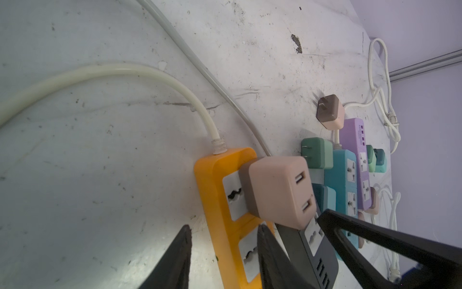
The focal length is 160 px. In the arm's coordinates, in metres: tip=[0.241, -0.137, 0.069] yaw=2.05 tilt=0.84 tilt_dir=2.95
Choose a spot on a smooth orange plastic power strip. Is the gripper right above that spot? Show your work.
Smooth orange plastic power strip: pixel (228, 231)
Where the gripper would land: (189, 215)
Offset right in the picture ≈ 0.020 m
Offset up in the picture ≈ -0.008 m
Picture right, in the arm's axes = (cos(yaw), sin(yaw)) = (cos(2.05), sin(2.05)) = (-0.461, 0.887)
Picture up, in the arm's axes = (-sin(yaw), cos(yaw)) = (-0.887, -0.461)
Move = offset right × picture right + offset up × picture up = 0.020 × (-0.461, 0.887) + (-0.008) × (-0.887, -0.461) = (-0.002, 0.021) m
Goal = tip + move = (0.241, -0.137) + (-0.002, 0.021) = (0.239, -0.116) m
Distance to move = √((-0.002)² + 0.021²) = 0.021 m
Lined up (within 0.02 m)? 0.021 ≥ 0.02, so no
